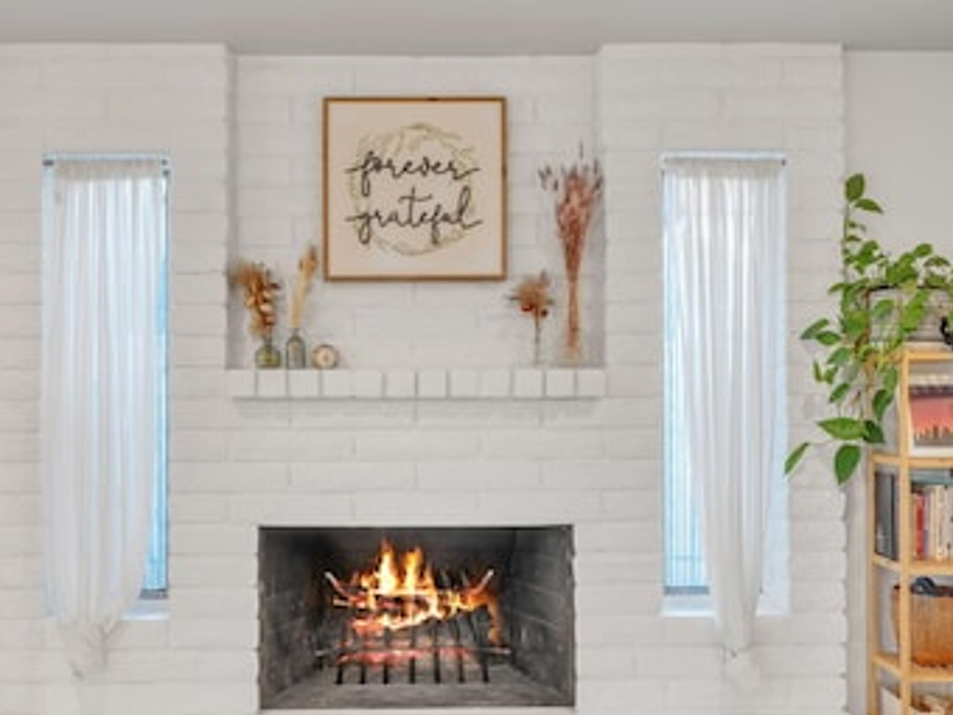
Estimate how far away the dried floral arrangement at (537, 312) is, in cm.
360.0
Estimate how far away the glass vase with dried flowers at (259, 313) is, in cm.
358.6
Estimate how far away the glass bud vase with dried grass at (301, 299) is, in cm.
360.2
